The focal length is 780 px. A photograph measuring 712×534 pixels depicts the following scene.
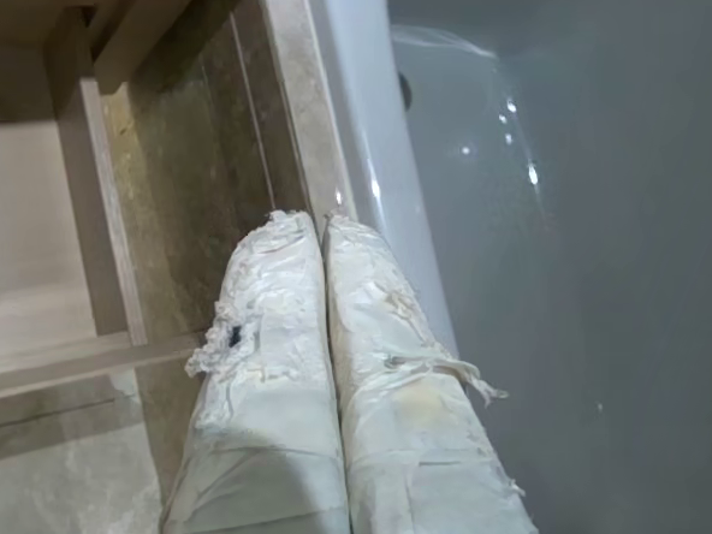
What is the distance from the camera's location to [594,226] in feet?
4.377

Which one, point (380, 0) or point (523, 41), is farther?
point (523, 41)

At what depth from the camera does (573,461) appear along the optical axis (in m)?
1.353

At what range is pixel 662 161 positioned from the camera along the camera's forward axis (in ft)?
4.056

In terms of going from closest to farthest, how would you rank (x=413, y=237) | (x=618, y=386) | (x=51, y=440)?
(x=413, y=237)
(x=51, y=440)
(x=618, y=386)

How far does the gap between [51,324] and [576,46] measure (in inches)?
35.80

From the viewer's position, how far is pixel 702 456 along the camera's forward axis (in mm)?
1280

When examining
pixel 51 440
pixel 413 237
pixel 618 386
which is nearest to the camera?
pixel 413 237

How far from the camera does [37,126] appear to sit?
89.2 cm

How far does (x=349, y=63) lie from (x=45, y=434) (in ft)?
2.268

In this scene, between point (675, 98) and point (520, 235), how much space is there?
0.310m

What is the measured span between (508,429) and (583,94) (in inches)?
21.54

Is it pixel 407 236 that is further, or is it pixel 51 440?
pixel 51 440

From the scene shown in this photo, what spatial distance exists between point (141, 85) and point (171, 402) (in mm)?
430

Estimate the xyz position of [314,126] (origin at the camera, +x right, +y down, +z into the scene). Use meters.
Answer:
(-0.041, -0.131, 0.732)

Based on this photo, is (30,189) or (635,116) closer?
(30,189)

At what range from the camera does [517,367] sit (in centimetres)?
132.0

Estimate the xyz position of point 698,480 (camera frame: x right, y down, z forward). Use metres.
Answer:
(0.530, 0.336, 1.291)

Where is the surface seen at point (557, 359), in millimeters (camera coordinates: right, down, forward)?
(332, 156, 1365)

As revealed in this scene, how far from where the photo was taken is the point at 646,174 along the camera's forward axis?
1.255m

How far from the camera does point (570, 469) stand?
1.348 metres

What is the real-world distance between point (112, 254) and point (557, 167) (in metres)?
0.821

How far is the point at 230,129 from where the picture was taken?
0.817m
